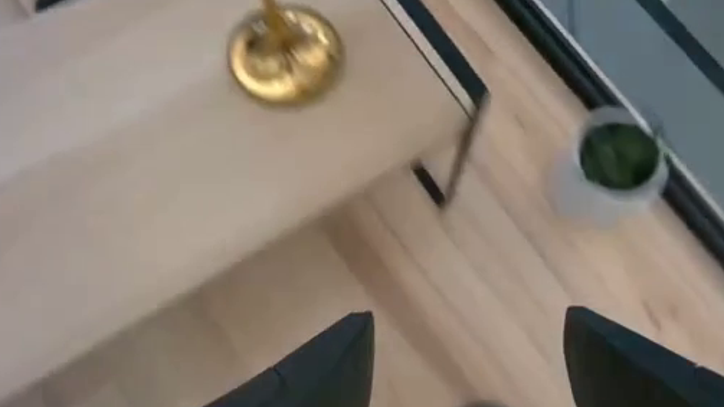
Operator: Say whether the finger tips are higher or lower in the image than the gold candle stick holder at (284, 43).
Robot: lower
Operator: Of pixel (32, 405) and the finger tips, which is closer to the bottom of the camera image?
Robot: pixel (32, 405)
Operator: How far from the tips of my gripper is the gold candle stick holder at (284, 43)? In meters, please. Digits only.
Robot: 0.229
